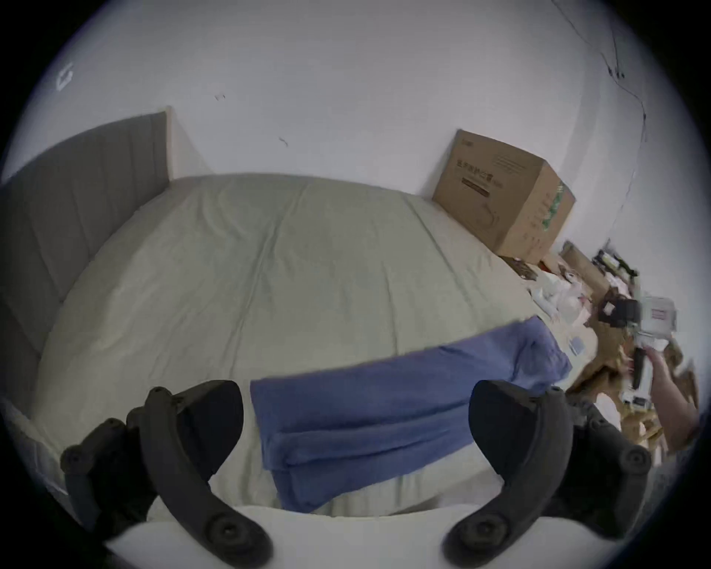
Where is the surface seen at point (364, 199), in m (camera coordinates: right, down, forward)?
(0.039, -0.364, 0.849)

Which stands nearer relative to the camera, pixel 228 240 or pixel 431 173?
pixel 228 240

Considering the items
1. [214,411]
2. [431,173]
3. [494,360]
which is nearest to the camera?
[214,411]

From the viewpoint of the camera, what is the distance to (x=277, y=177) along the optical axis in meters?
0.86

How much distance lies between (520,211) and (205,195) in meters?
1.25

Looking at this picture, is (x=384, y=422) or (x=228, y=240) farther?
(x=228, y=240)

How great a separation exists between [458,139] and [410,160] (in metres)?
0.35

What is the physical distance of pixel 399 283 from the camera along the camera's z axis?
1.519 ft

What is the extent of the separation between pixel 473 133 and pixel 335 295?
119.5 cm

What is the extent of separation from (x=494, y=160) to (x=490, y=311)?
802 mm

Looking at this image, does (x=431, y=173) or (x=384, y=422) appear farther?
(x=431, y=173)

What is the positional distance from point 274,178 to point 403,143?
2.299ft

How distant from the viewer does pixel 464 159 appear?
37.21 inches

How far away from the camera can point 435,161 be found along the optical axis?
1.06 meters

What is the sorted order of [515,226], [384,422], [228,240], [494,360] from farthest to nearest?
[515,226] → [228,240] → [494,360] → [384,422]

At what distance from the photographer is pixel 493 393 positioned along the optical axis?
0.217 feet

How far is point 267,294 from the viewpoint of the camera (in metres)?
0.35

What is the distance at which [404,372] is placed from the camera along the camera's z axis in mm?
292

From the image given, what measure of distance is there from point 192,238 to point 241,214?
0.17 m

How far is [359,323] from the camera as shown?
1.153ft

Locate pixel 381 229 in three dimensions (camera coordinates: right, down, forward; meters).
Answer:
(0.081, -0.181, 0.658)

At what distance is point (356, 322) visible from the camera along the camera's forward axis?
0.35m

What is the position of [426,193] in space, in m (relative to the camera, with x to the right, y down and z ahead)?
(0.447, -0.584, 1.206)
